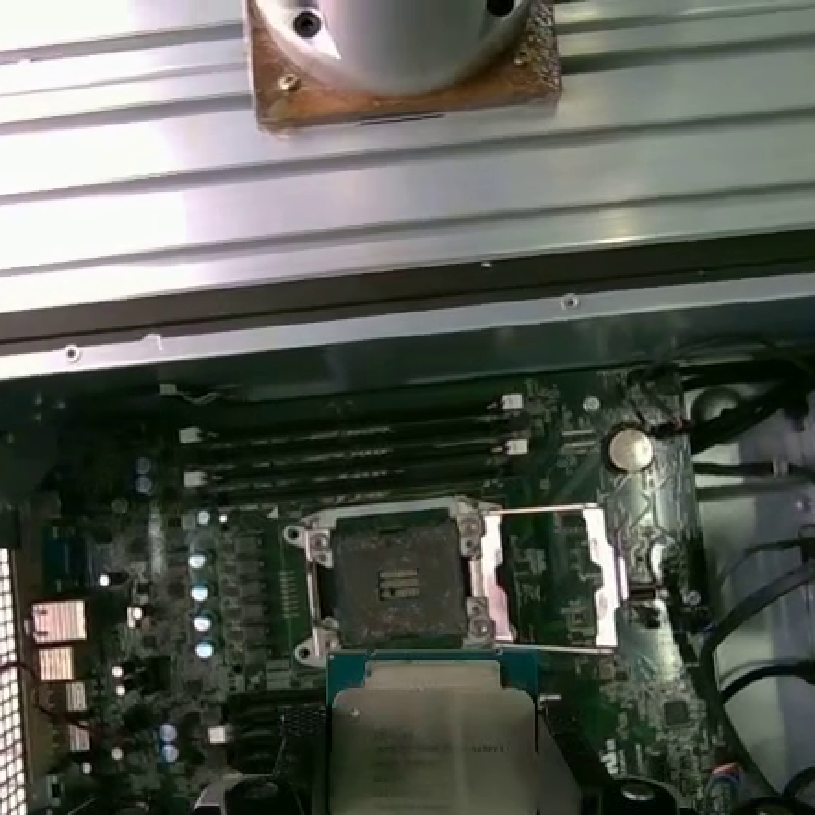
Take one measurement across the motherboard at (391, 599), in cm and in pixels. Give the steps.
Physical size ≈ 30.2 cm
Endpoints: (33, 610), (705, 590)
Apparent size = √((705 - 33)² + (610 - 590)²) = 672 px
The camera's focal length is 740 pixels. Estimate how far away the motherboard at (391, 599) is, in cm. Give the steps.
Depth = focal length × physical size / apparent size = 740 × 30.2 / 672 = 33.3 cm
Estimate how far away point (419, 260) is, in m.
0.37
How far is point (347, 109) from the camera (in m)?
0.37
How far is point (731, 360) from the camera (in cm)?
35.9
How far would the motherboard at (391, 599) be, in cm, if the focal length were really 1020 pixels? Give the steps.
Depth = focal length × physical size / apparent size = 1020 × 30.2 / 672 = 45.8 cm
